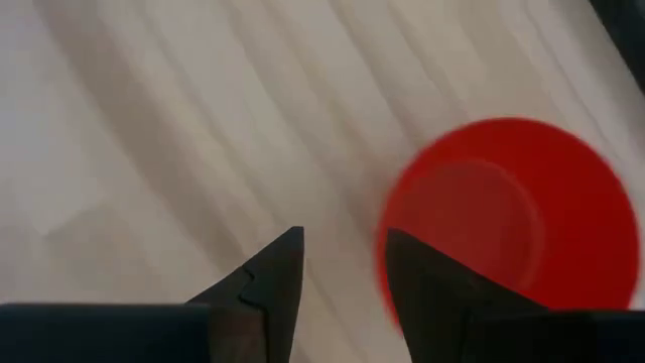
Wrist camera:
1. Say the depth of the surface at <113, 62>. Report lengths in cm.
18.9 cm
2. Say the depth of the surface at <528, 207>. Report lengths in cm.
19.3 cm
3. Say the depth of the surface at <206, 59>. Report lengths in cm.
19.1 cm
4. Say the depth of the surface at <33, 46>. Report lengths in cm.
18.7 cm
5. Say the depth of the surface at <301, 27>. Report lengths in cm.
19.4 cm
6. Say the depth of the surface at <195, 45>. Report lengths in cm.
19.1 cm
